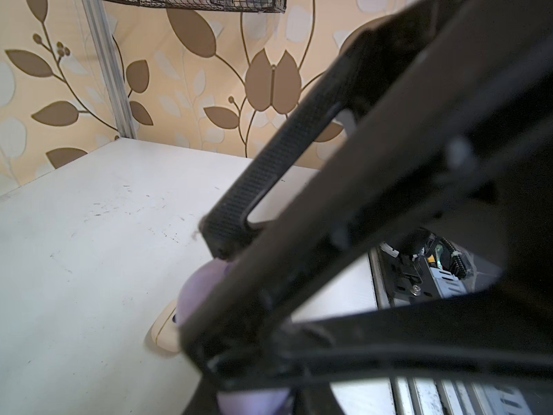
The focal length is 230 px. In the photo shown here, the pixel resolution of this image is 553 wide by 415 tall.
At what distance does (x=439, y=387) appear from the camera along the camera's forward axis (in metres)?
0.251

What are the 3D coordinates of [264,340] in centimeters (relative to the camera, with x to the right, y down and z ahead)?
(-0.3, 2.7, 5.0)

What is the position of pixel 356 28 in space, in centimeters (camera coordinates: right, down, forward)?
(17.1, -36.0, 50.7)

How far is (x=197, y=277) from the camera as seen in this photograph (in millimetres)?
73

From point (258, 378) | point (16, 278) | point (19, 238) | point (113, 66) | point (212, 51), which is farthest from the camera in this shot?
point (113, 66)

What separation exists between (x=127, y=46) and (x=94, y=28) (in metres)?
0.073

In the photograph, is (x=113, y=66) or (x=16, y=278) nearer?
(x=16, y=278)

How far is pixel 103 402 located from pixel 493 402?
37.8cm

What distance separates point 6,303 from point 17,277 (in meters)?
0.039

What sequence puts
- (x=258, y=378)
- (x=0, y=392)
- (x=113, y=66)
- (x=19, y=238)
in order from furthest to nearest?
(x=113, y=66), (x=19, y=238), (x=0, y=392), (x=258, y=378)

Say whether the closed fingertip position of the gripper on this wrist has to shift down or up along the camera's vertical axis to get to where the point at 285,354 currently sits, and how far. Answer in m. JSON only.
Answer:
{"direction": "up", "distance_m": 0.019}

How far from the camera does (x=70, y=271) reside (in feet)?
1.005

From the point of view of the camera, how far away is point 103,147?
0.618 meters

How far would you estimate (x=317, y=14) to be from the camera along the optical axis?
507mm

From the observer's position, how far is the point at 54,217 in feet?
1.268

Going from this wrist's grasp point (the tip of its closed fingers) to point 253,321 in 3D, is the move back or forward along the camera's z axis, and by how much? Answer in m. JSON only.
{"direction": "back", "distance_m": 0.047}

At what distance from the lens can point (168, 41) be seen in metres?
0.585

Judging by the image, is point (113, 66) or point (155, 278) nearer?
point (155, 278)

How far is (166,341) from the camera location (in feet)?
0.829

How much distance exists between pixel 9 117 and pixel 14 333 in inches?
17.11

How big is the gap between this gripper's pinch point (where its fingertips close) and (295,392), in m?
0.034

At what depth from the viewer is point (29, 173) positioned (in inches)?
18.96

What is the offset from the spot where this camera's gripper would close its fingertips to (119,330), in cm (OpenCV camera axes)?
(-17.5, 8.2, 16.0)

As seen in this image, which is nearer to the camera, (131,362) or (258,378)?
(258,378)

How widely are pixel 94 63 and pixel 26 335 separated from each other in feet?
2.100

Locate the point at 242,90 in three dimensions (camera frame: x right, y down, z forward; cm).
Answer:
(-9.4, -29.4, 61.5)

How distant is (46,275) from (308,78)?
2.010 feet
